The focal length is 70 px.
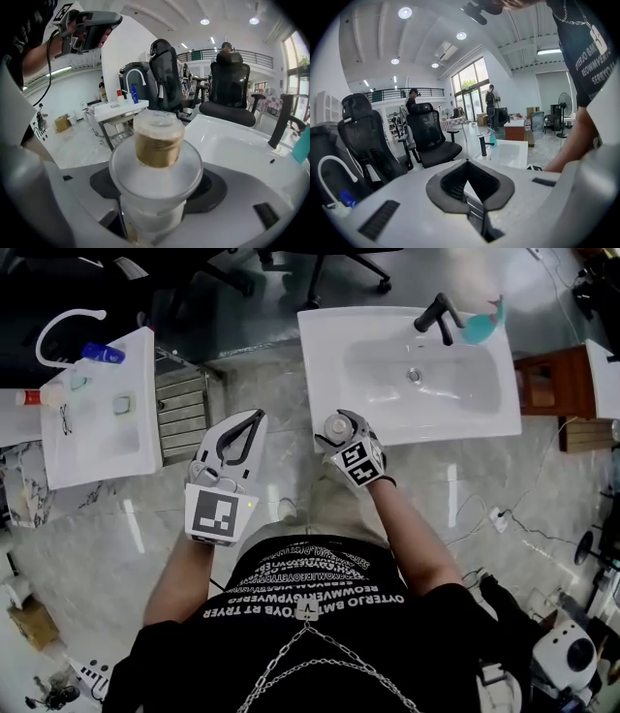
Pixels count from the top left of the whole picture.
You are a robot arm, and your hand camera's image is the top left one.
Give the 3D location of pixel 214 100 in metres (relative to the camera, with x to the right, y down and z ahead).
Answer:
(0.789, -0.302, 0.797)

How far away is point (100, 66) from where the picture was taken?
9.412 ft

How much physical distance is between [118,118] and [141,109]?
9.77 inches

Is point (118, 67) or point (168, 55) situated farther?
point (118, 67)

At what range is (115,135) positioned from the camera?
1.562m

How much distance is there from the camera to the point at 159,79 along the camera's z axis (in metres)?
0.891

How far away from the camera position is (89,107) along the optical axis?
41.89 inches

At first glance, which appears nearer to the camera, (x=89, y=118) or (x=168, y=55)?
(x=168, y=55)

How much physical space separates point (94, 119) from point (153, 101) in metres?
1.195

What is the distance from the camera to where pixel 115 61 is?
99.9 cm

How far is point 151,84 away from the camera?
3.663 feet

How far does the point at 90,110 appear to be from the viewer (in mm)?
1093

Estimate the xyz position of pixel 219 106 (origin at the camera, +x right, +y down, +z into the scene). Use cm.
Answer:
(65.5, -17.7, 59.8)

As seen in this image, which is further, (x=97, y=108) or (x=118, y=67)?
(x=118, y=67)

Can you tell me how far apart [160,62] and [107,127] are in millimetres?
1534

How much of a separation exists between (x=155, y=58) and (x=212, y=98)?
2.935 ft

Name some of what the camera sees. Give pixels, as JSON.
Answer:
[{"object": "bottle", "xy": [157, 145]}]

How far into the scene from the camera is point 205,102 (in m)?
0.671
